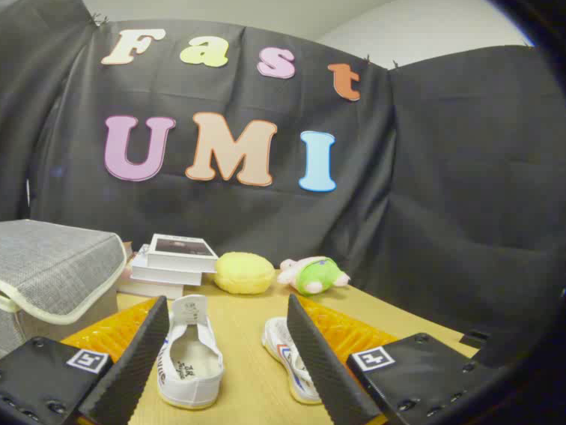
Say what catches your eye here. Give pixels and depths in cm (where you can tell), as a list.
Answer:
- grey fabric storage box [13, 277]
- yellow plush [245, 273]: 58.9 cm
- wooden table [245, 405]

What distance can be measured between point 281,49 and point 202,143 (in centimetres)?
76.7

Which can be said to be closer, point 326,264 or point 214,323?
point 214,323

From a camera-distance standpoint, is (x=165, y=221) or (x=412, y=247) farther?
(x=412, y=247)

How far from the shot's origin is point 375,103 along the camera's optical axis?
1.223 meters

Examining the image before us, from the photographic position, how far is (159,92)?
0.855m

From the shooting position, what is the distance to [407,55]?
3.476 feet

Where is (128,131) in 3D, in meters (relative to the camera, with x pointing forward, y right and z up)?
(0.827, -0.634, 0.395)

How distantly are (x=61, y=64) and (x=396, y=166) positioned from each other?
6.103 feet

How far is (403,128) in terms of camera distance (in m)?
1.198

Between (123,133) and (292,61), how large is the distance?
947 millimetres

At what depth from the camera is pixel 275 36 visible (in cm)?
103.2

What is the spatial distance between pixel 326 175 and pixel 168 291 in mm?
892

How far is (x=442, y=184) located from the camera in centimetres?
96.9

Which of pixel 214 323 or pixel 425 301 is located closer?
pixel 214 323

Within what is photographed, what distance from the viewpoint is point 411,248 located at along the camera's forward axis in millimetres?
1072

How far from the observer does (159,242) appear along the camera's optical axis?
592mm

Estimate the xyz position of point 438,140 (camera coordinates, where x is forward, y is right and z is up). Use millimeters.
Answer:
(992, 800, 387)
